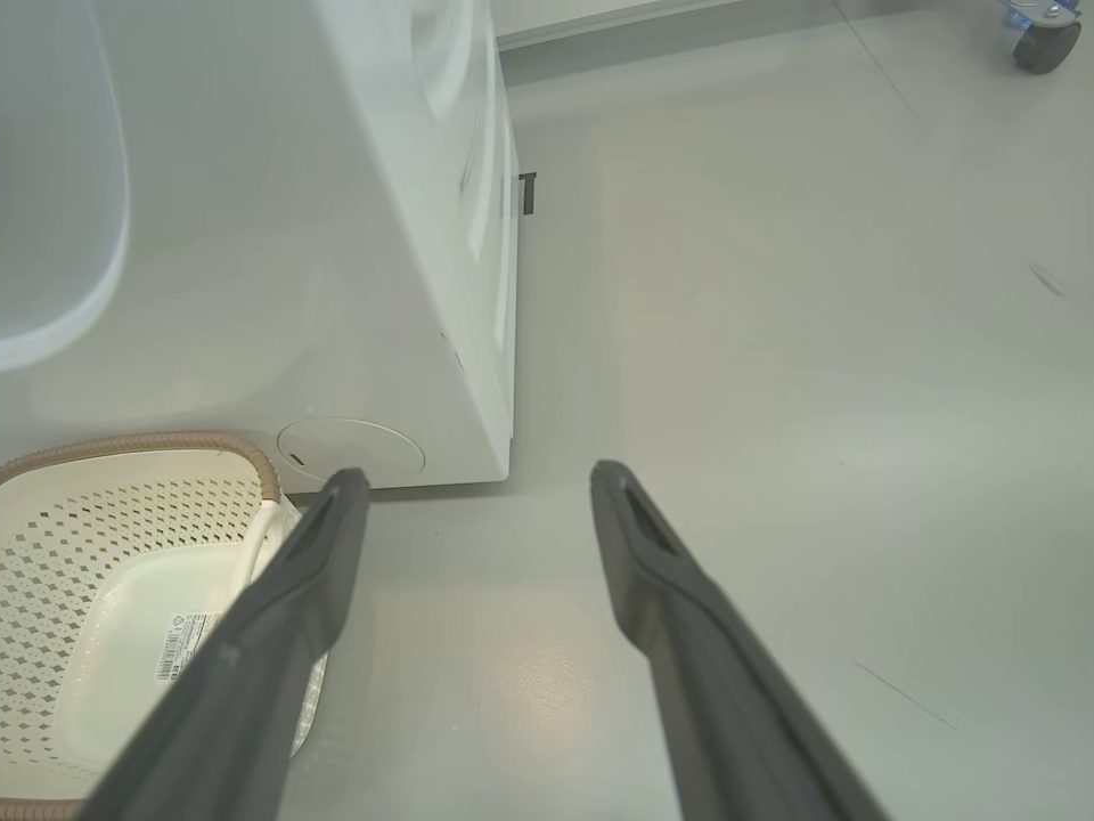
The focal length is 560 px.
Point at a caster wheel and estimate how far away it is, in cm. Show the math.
Pixel: (1046, 43)
Edges: (1015, 51), (1073, 46)
Apparent size = sqrt((1073 - 1015)^2 + (51 - 46)^2) = 58 px
Physical size: about 5.8 cm
Distance = focal length * physical size / apparent size = 560 * 5.8 / 58 = 56.0 cm
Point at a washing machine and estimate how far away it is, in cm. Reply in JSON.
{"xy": [135, 214], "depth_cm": 23.7}
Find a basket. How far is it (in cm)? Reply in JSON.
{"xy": [120, 531], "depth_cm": 48.0}
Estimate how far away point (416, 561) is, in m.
0.446
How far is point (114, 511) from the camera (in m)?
0.459
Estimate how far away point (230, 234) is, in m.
0.243
